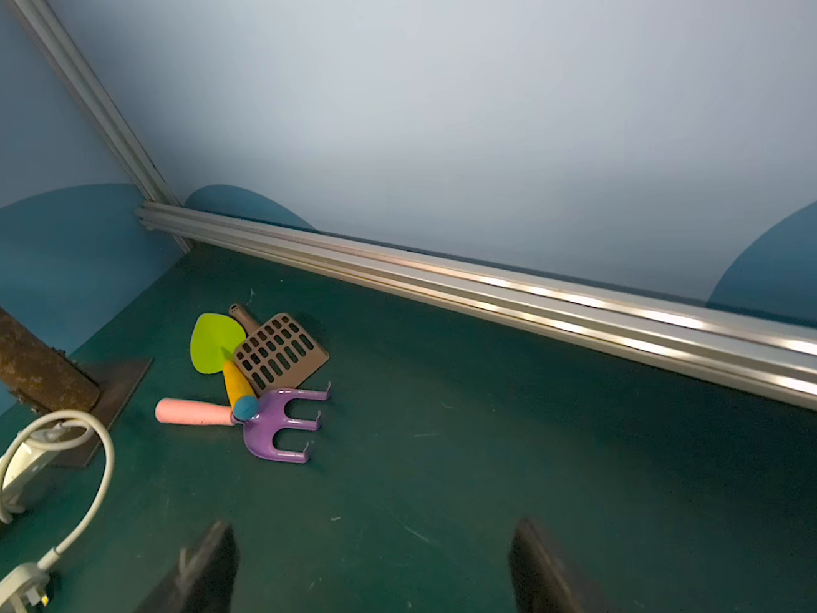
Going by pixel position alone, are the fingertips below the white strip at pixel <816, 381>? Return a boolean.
True.

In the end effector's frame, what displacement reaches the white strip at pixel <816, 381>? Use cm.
Move the gripper 24.6 cm to the right, 4.8 cm down and 12.9 cm forward.

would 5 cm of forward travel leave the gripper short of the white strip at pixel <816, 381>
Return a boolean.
true

